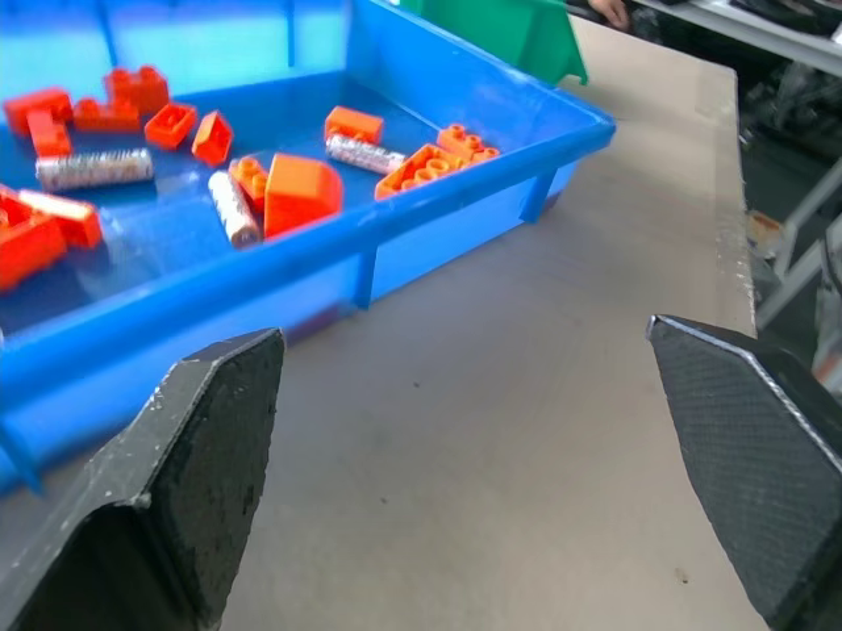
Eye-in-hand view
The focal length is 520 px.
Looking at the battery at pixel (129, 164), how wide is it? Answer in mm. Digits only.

15

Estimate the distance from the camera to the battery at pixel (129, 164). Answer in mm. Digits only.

237

